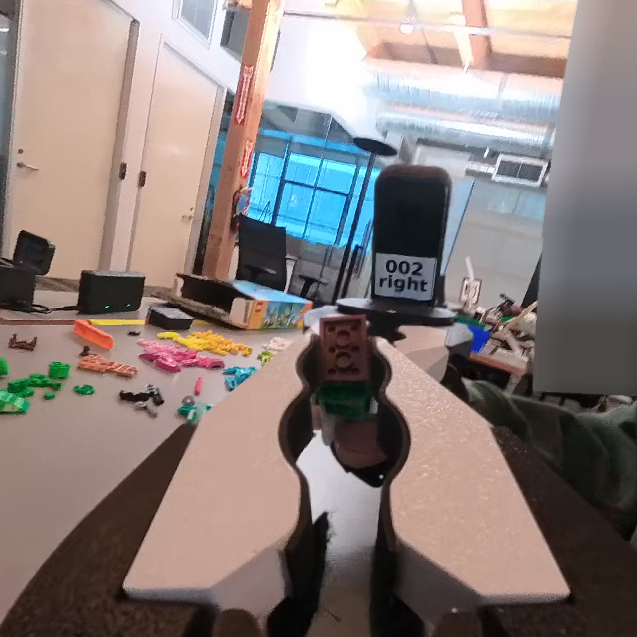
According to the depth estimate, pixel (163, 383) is 17.8 inches from the camera.
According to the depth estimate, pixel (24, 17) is 144.6 inches from the camera.
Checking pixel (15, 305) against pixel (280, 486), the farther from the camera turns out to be pixel (15, 305).
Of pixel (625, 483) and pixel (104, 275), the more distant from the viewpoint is pixel (104, 275).
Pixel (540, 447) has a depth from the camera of 12.1 inches.
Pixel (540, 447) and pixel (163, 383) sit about 14.0 inches from each other.
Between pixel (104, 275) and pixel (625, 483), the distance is 26.2 inches.
